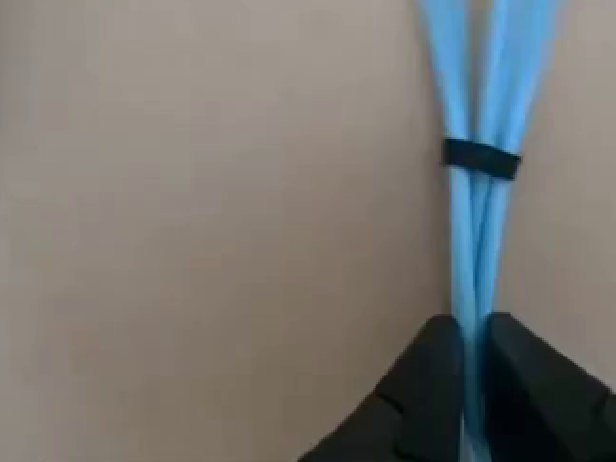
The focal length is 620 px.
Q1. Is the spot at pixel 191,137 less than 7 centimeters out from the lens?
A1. nope

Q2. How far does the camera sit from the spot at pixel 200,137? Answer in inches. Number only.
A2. 4.3

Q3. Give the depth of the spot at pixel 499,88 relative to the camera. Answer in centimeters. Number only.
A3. 10.6

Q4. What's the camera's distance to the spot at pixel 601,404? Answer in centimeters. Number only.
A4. 6.6

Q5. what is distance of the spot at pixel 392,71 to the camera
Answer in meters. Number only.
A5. 0.108

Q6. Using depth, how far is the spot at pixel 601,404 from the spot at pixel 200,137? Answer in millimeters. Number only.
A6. 76

